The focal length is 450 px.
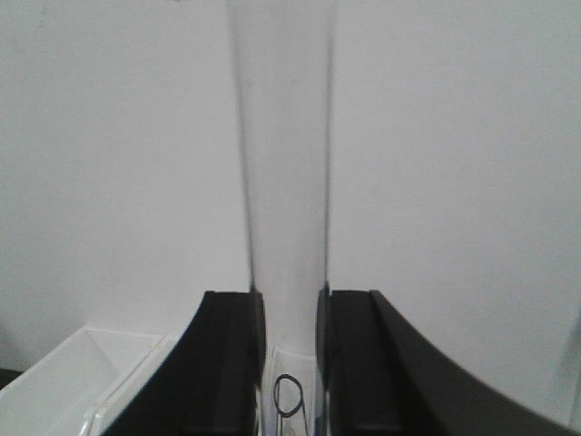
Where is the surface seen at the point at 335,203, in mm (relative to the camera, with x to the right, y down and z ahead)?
(64, -3, 647)

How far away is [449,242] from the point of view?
2.045ft

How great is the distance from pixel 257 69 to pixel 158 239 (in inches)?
13.45

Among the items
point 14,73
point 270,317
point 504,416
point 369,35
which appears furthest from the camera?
point 14,73

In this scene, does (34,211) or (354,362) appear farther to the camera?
(34,211)

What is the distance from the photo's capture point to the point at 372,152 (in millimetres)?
618

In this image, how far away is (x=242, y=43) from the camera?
0.509 m

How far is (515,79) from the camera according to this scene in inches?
22.12

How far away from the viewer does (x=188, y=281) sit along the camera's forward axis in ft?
2.419

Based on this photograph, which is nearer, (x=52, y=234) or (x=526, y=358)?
(x=526, y=358)

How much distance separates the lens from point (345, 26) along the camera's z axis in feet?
1.953

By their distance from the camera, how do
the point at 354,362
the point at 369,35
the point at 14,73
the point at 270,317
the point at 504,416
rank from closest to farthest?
the point at 504,416 → the point at 354,362 → the point at 270,317 → the point at 369,35 → the point at 14,73

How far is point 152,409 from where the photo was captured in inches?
2.82

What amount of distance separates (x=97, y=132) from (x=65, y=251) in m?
0.221

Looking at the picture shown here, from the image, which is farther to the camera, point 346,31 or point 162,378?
point 346,31

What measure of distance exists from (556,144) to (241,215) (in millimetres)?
431

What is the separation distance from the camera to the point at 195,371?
82 mm

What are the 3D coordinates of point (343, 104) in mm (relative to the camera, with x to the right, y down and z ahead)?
(71, -137, 612)

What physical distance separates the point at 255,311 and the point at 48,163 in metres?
0.752

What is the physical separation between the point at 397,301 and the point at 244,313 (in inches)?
23.40

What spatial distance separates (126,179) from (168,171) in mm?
75

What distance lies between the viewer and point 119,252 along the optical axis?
0.753m

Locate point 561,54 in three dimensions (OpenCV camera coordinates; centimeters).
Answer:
(32.3, -18.1, 54.4)
